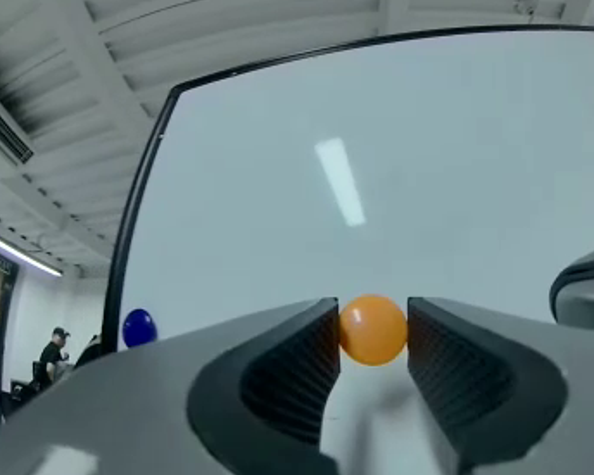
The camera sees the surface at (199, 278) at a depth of 0.193m.
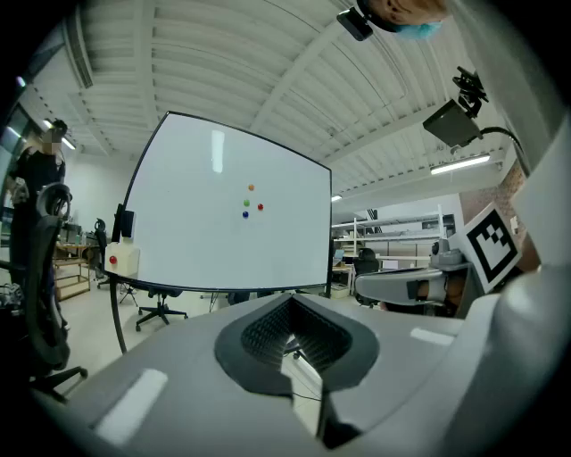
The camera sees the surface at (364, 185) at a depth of 3.435m.
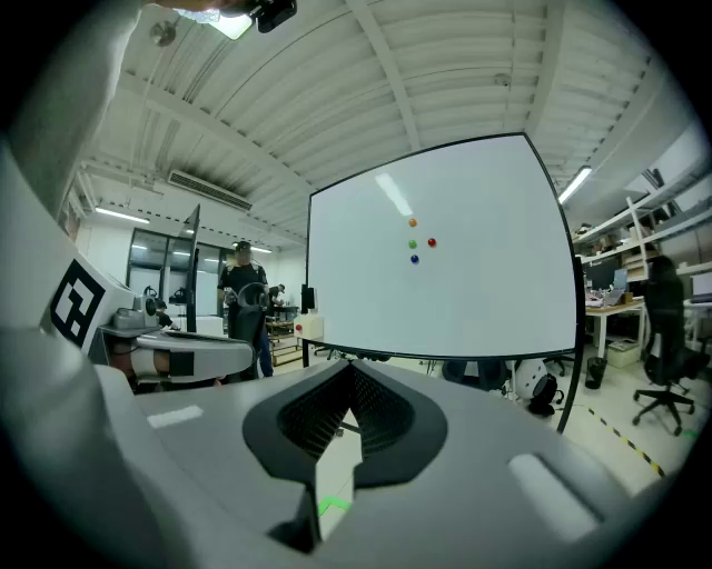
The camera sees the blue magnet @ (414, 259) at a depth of 0.631m.
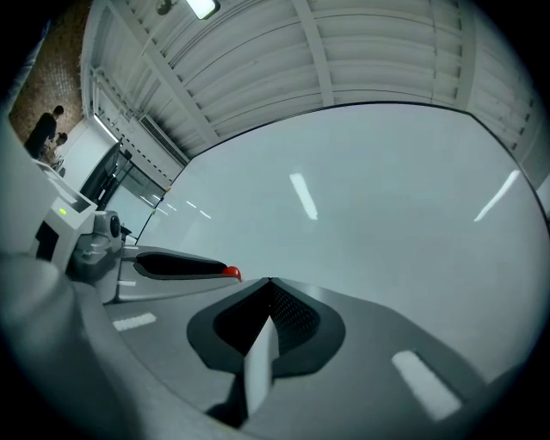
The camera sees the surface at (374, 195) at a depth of 0.128m.
